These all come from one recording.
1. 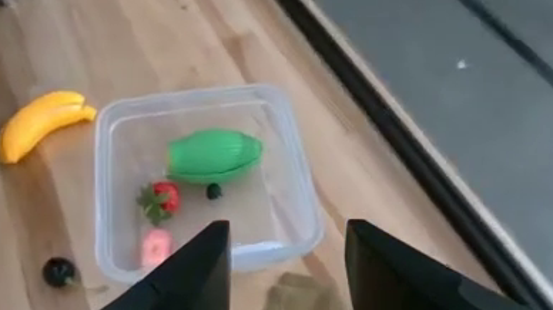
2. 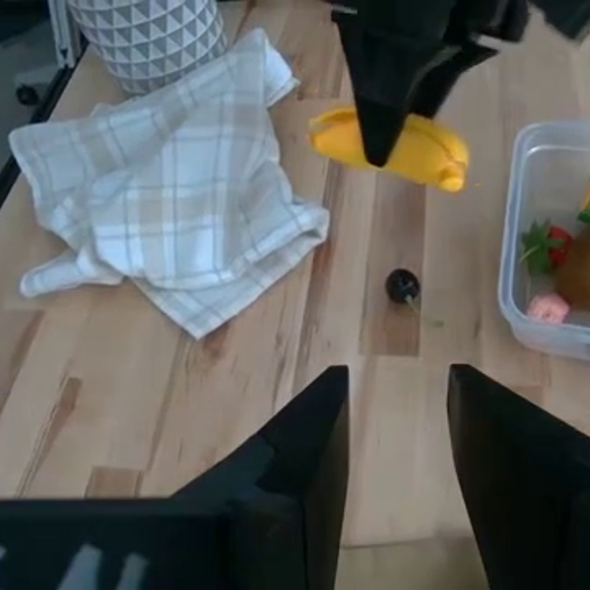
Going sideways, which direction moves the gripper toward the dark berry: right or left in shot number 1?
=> left
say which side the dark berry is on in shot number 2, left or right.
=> right
